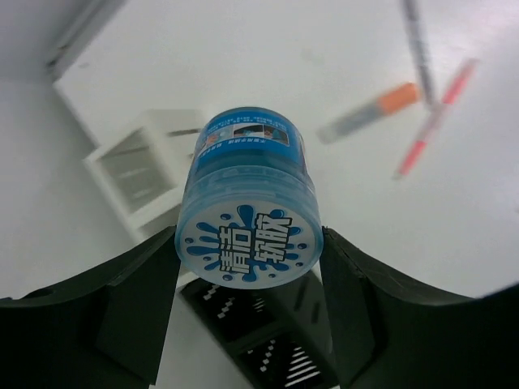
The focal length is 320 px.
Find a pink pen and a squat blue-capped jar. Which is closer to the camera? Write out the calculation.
Pink pen: at (456, 87), depth ≈ 36.0 cm
Squat blue-capped jar: at (249, 232), depth ≈ 12.6 cm
Comparison: 12.6 < 36.0
Closer to the camera: squat blue-capped jar
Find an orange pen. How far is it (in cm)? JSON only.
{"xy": [401, 97], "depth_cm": 37.7}
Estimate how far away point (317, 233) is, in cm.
12.7
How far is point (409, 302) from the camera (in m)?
0.060
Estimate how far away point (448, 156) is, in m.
0.380
